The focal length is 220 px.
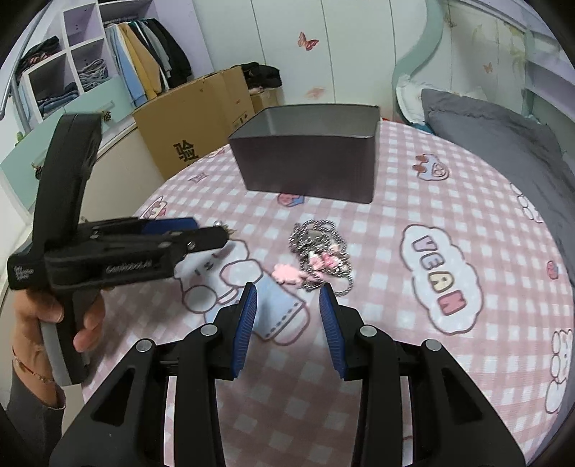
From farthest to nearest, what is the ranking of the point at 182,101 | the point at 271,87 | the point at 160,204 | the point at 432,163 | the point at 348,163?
the point at 271,87
the point at 182,101
the point at 160,204
the point at 432,163
the point at 348,163

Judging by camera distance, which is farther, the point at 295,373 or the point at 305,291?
the point at 305,291

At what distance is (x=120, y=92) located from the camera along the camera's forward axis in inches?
26.56

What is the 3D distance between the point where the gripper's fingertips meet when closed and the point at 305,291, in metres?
0.02

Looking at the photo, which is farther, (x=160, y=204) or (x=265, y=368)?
(x=160, y=204)

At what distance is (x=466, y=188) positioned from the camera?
0.18 meters

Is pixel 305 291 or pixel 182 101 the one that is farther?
pixel 182 101

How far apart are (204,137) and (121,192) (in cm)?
43.4

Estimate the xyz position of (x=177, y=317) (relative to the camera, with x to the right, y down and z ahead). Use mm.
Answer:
(-86, 66, 151)

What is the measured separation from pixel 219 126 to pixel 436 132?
3.019ft

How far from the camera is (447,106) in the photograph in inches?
29.50

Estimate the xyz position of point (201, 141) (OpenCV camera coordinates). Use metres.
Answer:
(-0.338, -0.366, 0.784)

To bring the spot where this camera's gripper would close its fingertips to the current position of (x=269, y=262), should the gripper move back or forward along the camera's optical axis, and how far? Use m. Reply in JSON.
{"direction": "forward", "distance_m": 0.043}

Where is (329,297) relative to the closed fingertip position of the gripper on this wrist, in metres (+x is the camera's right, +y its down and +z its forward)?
(0.020, -0.005, -0.023)

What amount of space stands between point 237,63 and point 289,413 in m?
1.54

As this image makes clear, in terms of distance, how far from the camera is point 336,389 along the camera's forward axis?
101 mm

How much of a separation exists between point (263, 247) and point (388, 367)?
0.465 ft

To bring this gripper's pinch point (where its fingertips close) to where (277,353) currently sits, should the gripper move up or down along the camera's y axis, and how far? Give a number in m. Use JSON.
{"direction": "down", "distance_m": 0.038}

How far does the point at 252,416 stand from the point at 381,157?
0.28 m

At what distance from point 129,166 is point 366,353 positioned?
3.478ft

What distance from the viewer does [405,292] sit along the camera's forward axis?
13.1cm

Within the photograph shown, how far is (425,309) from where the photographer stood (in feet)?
0.39

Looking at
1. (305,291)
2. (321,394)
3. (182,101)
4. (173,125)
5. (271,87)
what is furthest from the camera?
(271,87)

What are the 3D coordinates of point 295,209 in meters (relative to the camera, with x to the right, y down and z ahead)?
(0.008, -0.023, 0.207)

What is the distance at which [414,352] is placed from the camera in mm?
63

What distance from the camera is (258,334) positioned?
134 mm

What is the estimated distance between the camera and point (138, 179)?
2.716 ft
